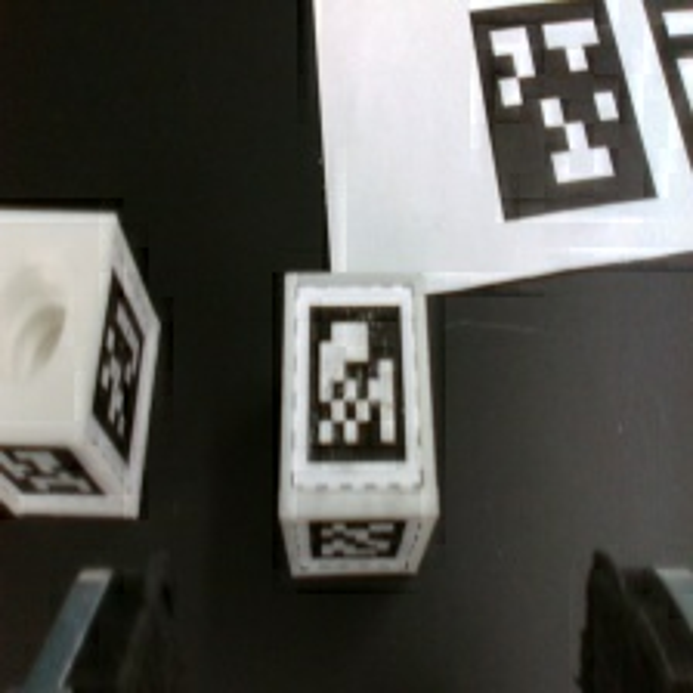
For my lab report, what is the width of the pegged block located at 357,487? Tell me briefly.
Around 0.030 m across.
